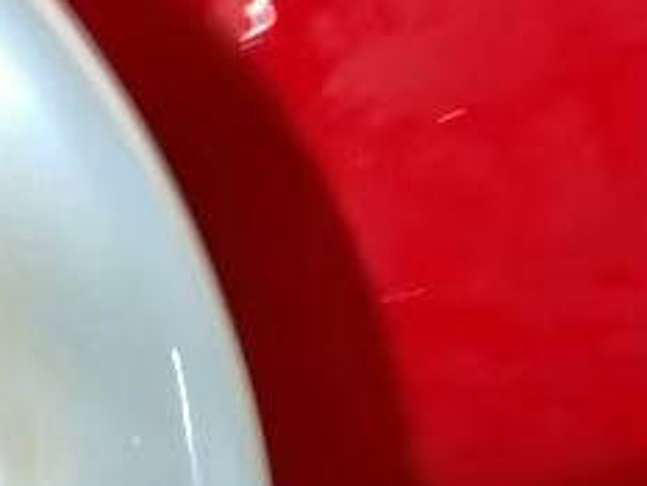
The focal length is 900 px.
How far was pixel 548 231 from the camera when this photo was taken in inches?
3.80

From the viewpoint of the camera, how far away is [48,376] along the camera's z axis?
0.334ft

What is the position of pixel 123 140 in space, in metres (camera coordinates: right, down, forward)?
(-0.021, -0.011, 0.093)

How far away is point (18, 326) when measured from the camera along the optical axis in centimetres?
10.1

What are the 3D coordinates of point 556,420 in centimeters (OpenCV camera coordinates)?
(2.5, 1.9, 10.1)

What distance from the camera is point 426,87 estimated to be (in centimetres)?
9.5

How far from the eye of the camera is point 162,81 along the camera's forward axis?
3.93 inches

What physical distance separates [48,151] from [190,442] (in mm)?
35

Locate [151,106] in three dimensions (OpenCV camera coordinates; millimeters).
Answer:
(-20, -15, 101)

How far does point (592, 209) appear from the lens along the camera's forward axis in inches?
3.75

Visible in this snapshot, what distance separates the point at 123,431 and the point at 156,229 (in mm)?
24

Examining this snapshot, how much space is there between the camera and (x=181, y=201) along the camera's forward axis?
10.2 centimetres

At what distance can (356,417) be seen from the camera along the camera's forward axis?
0.10 m

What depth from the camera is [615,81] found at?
0.302 feet

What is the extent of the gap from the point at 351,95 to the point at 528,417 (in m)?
0.04

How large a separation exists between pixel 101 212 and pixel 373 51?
0.03 meters

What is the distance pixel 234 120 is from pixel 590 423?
2.01 inches

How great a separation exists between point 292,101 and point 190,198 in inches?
0.64
